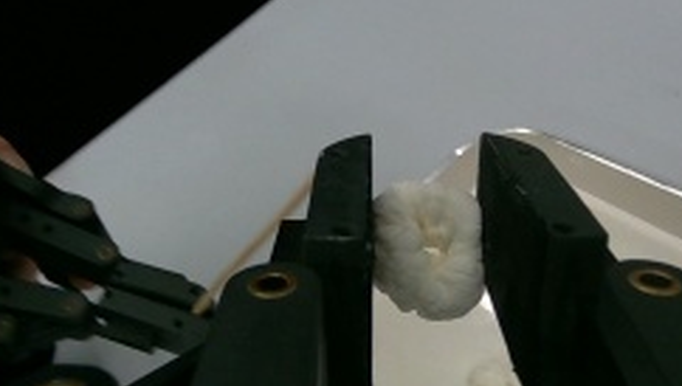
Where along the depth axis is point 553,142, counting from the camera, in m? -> Roughly 0.251 m
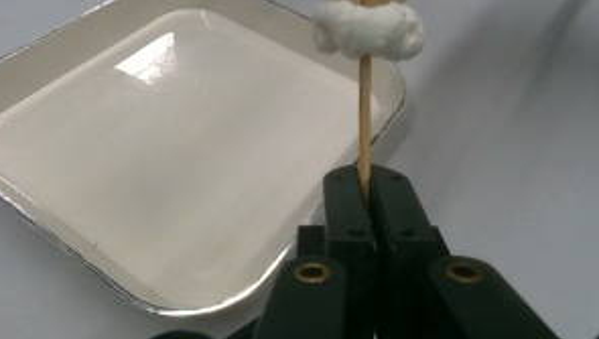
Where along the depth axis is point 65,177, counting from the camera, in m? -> Roughly 0.177 m
